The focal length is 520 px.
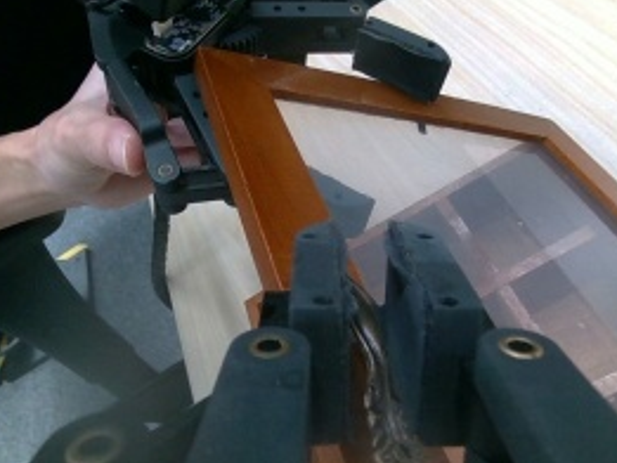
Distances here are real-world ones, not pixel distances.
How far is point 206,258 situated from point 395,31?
258mm

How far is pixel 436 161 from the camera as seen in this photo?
0.731 ft

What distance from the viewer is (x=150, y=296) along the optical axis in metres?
1.462

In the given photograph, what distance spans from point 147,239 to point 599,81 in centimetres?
143.6

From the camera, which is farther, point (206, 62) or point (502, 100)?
point (502, 100)

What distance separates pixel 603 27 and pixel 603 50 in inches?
0.97

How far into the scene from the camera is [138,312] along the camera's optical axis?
1450 millimetres

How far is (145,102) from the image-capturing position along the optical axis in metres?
0.182

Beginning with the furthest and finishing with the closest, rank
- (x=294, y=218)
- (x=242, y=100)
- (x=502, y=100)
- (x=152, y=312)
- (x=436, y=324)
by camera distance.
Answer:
(x=152, y=312) → (x=502, y=100) → (x=242, y=100) → (x=294, y=218) → (x=436, y=324)

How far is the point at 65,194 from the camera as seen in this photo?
27.4cm

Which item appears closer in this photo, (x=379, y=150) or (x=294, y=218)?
(x=294, y=218)

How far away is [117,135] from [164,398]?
0.416 meters

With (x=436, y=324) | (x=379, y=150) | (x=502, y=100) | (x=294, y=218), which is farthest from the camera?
(x=502, y=100)

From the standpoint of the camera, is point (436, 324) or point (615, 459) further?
point (436, 324)

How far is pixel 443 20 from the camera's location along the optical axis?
448 mm

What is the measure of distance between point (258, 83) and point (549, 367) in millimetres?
154

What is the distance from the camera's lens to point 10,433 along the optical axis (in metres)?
1.433

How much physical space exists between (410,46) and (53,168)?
0.177 m

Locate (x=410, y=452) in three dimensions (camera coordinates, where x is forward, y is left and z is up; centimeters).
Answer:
(9.0, -1.8, -3.9)

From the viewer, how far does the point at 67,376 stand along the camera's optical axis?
1.456m

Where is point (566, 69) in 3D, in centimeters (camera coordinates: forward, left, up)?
(36.3, -18.4, 11.6)

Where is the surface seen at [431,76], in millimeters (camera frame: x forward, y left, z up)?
(216, -52, 65)

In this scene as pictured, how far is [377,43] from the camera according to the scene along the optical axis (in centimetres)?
21.5
